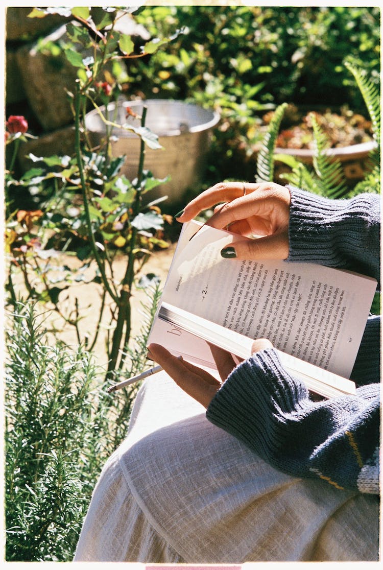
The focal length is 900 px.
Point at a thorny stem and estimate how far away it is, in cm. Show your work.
Location: (129, 273)
Opposite edges: (109, 376), (145, 109)
Size in pixels = sqrt((145 - 109)**2 + (376 - 109)**2) = 269 px
True size ~ 38.0 cm
Depth = focal length * true size / size in pixels = 900 * 38.0 / 269 = 127.1 cm
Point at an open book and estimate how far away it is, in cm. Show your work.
Location: (263, 310)
Opposite edges: (166, 283), (361, 336)
Size in pixels = sqrt((361 - 166)**2 + (336 - 283)**2) = 202 px
True size ~ 19.3 cm
Depth = focal length * true size / size in pixels = 900 * 19.3 / 202 = 86.0 cm
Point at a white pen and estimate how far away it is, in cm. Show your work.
Location: (137, 378)
Opposite edges: (108, 391), (182, 357)
Size in pixels = sqrt((182 - 108)**2 + (391 - 357)**2) = 81 px
True size ~ 8.4 cm
Depth = focal length * true size / size in pixels = 900 * 8.4 / 81 = 93.3 cm
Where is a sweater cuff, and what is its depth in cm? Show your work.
Location: (258, 401)
Opposite edges: (238, 437), (279, 361)
Size in pixels = sqrt((279 - 238)**2 + (437 - 361)**2) = 86 px
True size ~ 7.9 cm
Depth = focal length * true size / size in pixels = 900 * 7.9 / 86 = 82.7 cm
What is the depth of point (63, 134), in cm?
245.2
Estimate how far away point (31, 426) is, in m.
1.065
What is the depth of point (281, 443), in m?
0.807
